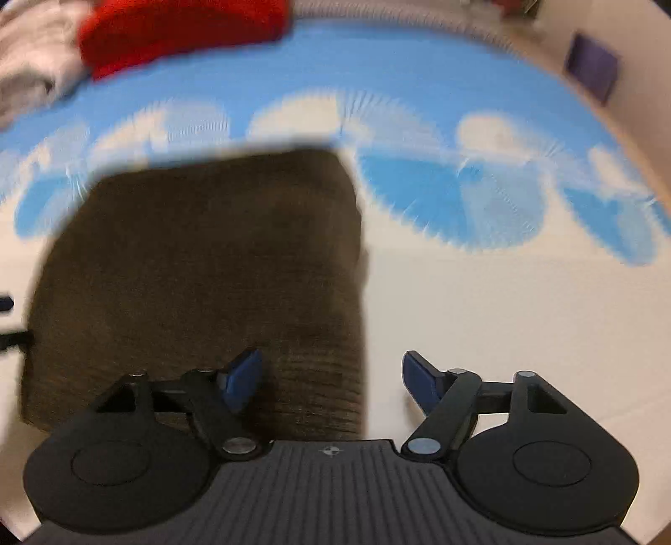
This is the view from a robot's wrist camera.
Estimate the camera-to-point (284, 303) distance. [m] 0.16 m.
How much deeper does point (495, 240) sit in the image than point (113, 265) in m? 0.11 m.
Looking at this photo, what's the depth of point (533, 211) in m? 0.34 m.
